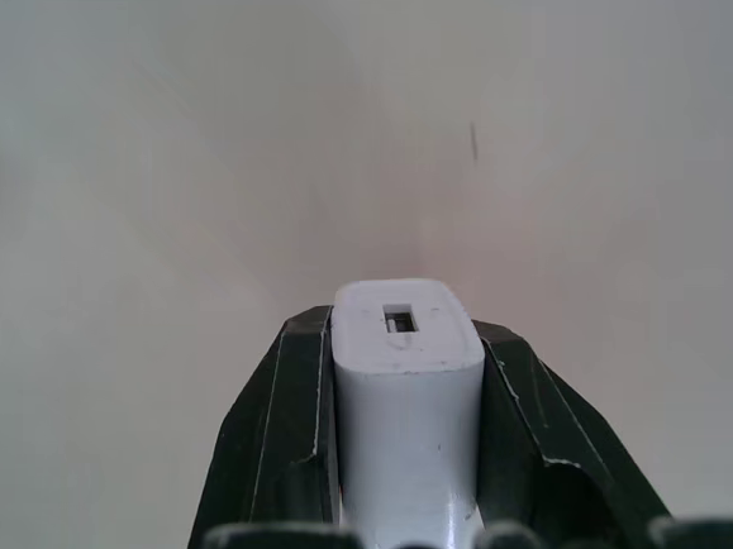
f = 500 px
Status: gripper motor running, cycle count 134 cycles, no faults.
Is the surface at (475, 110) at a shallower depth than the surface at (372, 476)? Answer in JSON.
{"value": false}
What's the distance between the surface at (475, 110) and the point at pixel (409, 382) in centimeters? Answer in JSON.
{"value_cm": 7.7}
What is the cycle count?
The cycle count is 134 cycles.
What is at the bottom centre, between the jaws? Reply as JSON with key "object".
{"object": "white rounded block with a small rectangular opening"}
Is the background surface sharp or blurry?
The background surface looks soft and blurry.
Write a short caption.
A dark gripper holds a white plastic piece above a plain pale surface.
